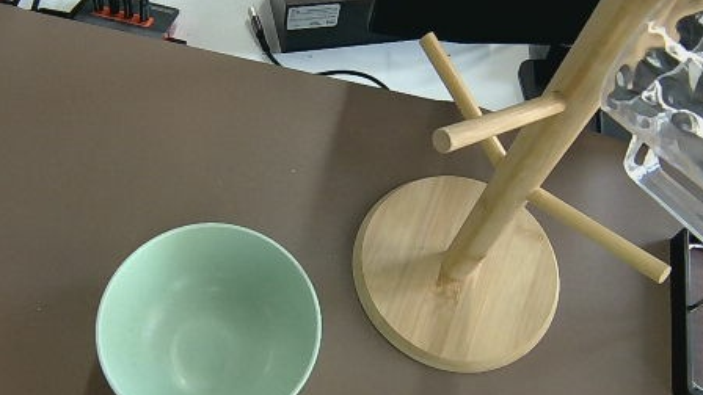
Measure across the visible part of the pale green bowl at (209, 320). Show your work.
Physical size ≈ 13.3 cm
Edge pixels: (96, 329), (320, 329)
Apparent size = 320 - 96 = 224 px
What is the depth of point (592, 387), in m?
0.50
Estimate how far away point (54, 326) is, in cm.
48.5
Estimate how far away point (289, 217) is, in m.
0.54
